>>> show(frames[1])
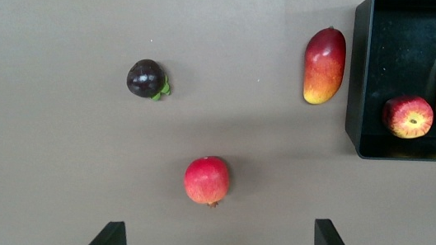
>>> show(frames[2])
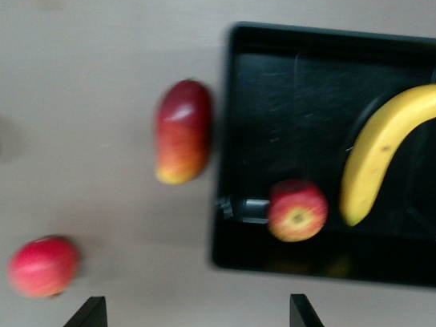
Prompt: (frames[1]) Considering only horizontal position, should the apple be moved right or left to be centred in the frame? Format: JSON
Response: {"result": "left"}

